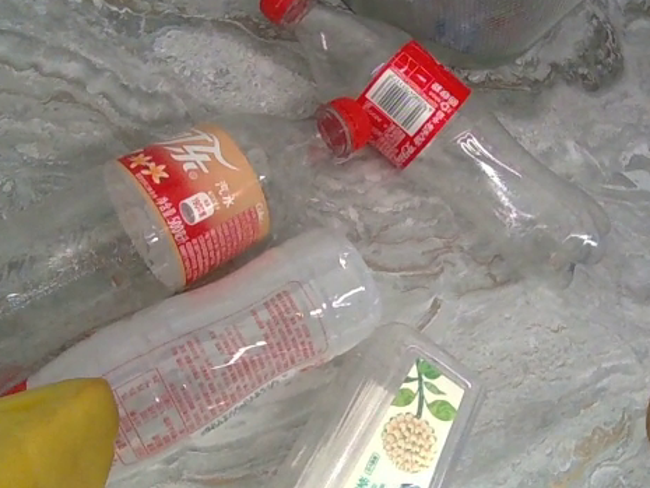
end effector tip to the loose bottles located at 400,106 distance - 0.22m
